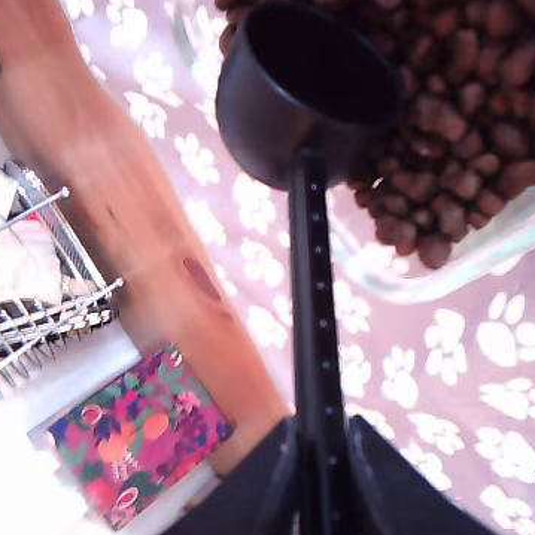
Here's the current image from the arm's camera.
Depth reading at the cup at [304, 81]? Its depth is about 0.175 m.
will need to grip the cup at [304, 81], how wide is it Roughly 0.041 m.
